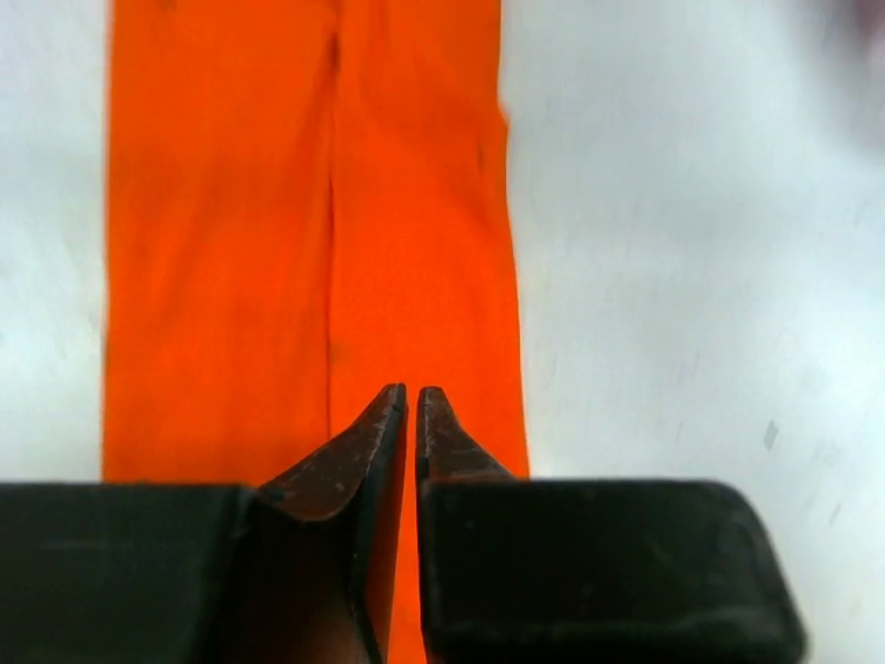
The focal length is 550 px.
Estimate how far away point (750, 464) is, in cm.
31.8
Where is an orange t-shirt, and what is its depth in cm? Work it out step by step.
Pixel: (221, 249)
Edges: (107, 332), (519, 332)
Apparent span = 519 - 107 = 412 px
Physical span ~ 20.8 cm
Depth = focal length * physical span / apparent span = 550 * 20.8 / 412 = 27.8 cm
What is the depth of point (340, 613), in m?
0.062
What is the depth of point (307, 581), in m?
0.050
